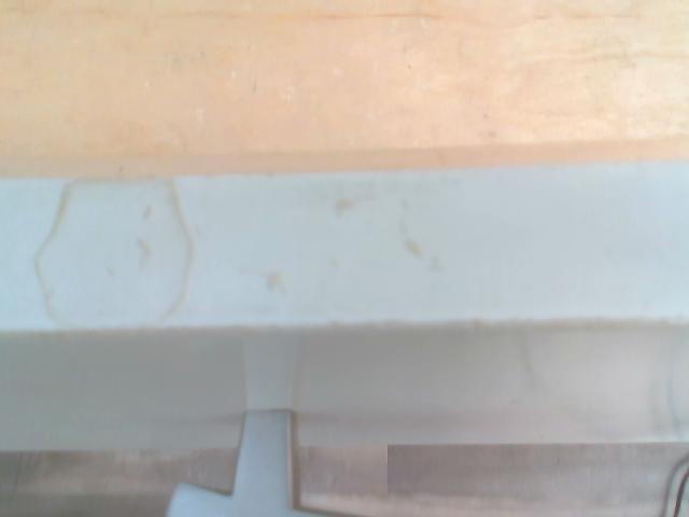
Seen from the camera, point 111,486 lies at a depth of 84.8 cm.
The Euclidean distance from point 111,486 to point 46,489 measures 8.5 cm.
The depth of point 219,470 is 85.2 cm.
